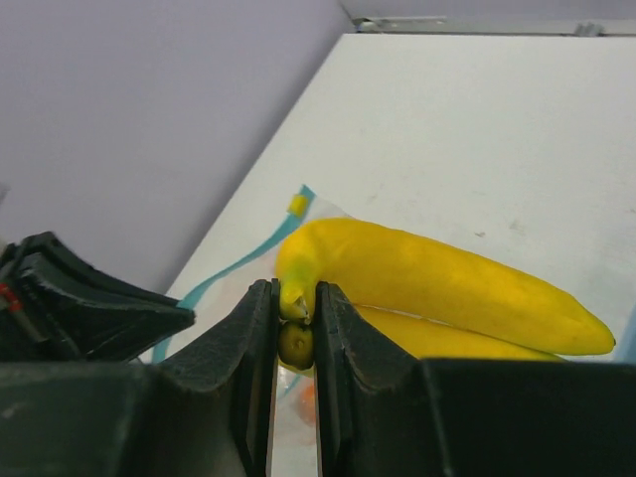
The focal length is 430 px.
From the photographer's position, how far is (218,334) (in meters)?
0.094

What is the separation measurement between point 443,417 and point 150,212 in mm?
758

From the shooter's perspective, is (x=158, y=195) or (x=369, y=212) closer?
(x=369, y=212)

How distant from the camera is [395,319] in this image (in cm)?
17.8

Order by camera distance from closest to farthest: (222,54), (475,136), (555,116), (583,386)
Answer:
(583,386) < (555,116) < (475,136) < (222,54)

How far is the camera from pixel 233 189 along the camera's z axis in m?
0.815

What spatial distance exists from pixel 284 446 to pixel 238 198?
441mm

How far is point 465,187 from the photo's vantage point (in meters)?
0.529

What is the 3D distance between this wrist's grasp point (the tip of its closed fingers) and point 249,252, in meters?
0.560

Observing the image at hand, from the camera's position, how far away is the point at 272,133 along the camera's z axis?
828 millimetres

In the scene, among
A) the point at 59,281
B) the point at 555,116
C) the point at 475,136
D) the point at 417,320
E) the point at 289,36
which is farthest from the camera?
the point at 289,36

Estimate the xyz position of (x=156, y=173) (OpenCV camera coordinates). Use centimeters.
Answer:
(-26.9, -10.9, 71.0)

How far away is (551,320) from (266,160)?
66.2 centimetres

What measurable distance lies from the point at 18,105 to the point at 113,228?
0.726 ft

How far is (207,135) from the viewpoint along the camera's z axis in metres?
0.744

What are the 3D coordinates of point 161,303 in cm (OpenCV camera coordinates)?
(-11.7, 4.9, 31.9)

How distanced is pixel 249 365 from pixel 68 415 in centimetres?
4.7

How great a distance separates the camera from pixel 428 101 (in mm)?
630

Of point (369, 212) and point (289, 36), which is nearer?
point (369, 212)

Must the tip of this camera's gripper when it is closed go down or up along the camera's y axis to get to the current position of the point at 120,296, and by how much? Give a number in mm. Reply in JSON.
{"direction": "down", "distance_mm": 23}

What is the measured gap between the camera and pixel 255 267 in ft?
2.210

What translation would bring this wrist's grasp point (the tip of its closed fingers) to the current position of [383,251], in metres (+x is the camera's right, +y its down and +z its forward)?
(0.033, -0.013, 0.022)

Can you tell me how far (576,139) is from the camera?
47.7 centimetres

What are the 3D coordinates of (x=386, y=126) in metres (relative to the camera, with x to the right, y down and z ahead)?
(0.102, -0.169, 0.655)

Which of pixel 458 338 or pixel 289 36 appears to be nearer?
pixel 458 338

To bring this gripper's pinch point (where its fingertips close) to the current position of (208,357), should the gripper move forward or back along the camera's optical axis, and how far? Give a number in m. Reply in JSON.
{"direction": "back", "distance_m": 0.069}

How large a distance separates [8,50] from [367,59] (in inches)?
21.26
